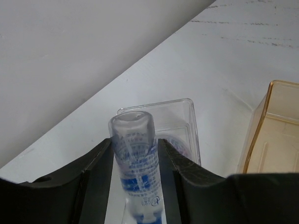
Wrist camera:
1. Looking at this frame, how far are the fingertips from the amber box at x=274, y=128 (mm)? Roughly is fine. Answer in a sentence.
The straight-line distance between the gripper tips and the amber box at x=274, y=128 is 173 millimeters.
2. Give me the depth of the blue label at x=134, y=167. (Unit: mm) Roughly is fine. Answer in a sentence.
The camera depth at the blue label at x=134, y=167 is 136 millimeters.
